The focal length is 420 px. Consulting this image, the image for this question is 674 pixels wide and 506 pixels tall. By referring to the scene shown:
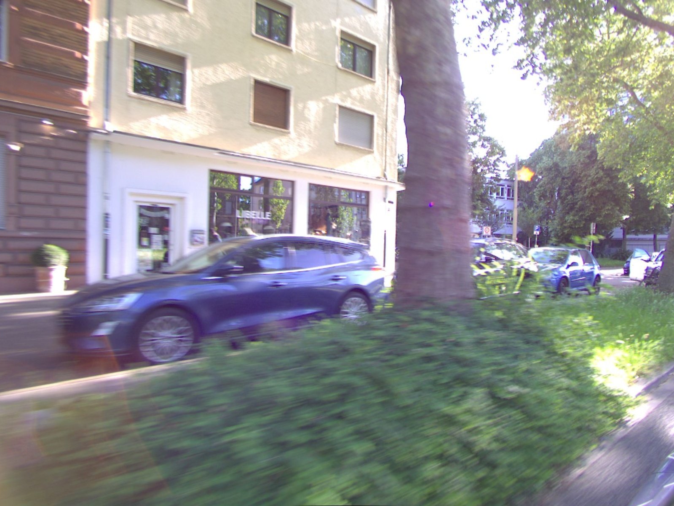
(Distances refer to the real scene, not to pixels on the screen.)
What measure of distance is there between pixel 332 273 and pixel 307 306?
604mm

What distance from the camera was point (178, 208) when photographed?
12.9 meters

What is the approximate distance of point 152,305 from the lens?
4443 millimetres

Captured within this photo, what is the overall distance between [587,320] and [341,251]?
151 inches

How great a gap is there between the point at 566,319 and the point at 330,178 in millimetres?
11073

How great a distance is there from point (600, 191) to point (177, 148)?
38796mm

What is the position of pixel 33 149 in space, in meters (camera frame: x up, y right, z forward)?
(2.44, -7.46, 10.43)

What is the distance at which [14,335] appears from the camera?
6021mm

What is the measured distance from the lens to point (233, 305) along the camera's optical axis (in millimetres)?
4977

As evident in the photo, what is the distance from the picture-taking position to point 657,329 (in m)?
6.57

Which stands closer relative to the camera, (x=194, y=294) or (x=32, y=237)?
(x=194, y=294)

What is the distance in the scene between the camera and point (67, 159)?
10931 mm

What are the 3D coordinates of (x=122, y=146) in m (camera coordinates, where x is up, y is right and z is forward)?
(2.85, -5.94, 11.70)

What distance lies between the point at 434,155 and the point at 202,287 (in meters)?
2.89

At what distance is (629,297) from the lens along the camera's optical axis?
31.8 ft

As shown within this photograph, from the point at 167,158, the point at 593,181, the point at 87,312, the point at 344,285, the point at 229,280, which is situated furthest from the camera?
the point at 593,181

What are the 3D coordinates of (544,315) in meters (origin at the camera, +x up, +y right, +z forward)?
(-1.05, 3.63, 7.24)

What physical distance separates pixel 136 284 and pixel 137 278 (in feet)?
0.80

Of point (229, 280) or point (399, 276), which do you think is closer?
point (399, 276)

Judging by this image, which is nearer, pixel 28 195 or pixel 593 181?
pixel 28 195

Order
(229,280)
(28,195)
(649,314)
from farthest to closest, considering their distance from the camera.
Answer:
(28,195) → (649,314) → (229,280)

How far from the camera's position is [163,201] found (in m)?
12.8

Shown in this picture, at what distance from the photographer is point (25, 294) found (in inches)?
376
